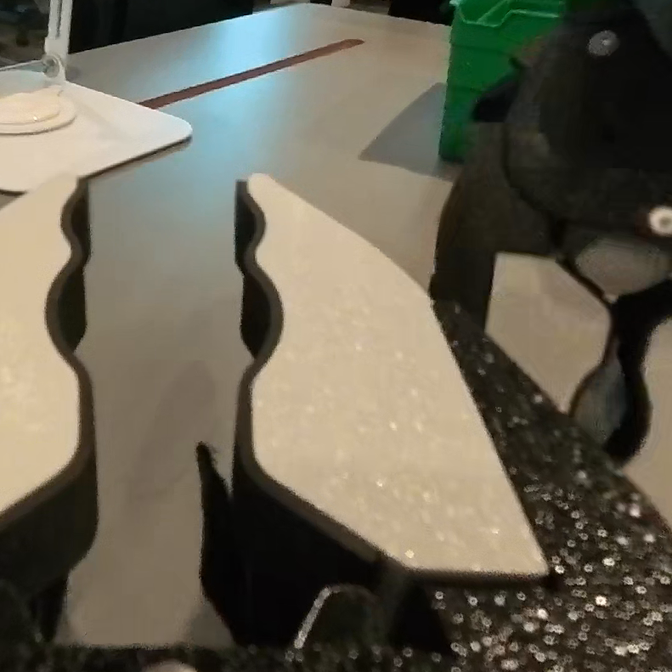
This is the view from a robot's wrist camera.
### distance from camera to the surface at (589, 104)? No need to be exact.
Estimated at 17cm.

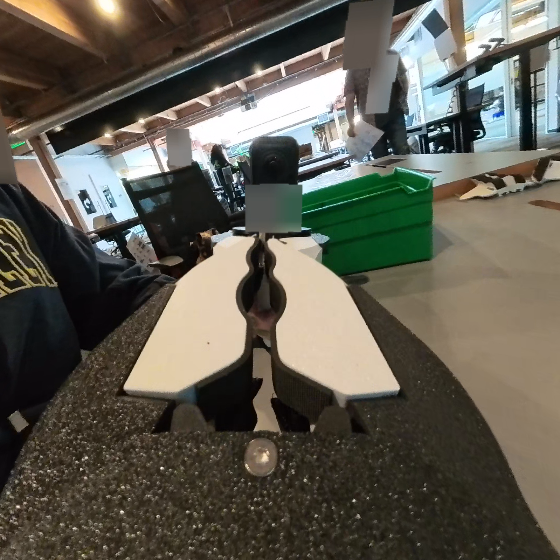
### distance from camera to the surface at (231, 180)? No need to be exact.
Estimated at 372cm.

